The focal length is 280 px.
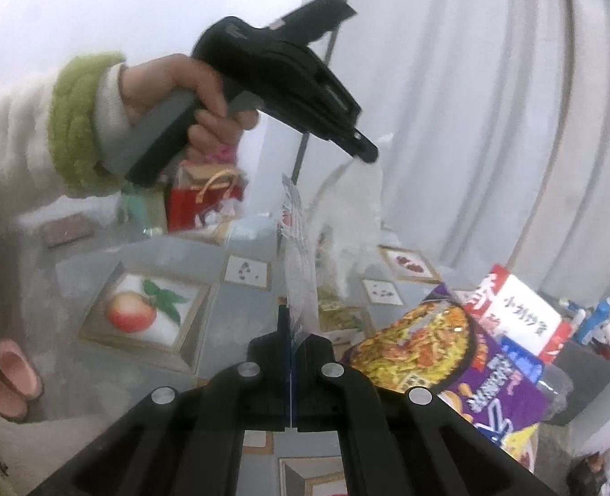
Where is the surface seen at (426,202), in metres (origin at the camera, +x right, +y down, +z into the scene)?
(0.532, -0.198, 1.120)

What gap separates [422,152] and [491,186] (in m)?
0.337

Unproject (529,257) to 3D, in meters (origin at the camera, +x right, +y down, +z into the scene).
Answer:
(0.856, 0.038, 0.800)

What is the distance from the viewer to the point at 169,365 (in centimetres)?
22.1

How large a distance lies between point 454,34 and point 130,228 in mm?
1715

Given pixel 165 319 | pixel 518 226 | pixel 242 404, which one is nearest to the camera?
pixel 242 404

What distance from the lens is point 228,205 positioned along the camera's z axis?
122.9cm

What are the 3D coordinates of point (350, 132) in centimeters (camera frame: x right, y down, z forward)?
(2.8, -7.1, 15.9)

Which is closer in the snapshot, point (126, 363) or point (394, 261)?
point (126, 363)

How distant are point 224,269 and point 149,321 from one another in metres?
0.128

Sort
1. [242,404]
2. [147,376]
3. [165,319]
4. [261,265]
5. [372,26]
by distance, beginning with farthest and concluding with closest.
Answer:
1. [372,26]
2. [261,265]
3. [165,319]
4. [147,376]
5. [242,404]

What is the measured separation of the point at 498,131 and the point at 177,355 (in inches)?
47.33

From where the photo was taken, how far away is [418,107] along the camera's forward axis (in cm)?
102.2

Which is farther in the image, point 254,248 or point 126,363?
point 254,248

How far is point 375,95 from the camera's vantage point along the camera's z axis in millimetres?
1132

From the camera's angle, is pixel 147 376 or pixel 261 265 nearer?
pixel 147 376

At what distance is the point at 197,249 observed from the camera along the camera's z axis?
0.378m

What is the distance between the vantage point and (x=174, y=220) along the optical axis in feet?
3.635

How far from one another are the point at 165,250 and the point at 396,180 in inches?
42.47

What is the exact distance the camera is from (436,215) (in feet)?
3.612

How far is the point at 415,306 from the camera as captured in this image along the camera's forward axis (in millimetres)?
389

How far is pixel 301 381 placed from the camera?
83 millimetres

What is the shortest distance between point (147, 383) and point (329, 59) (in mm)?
1552
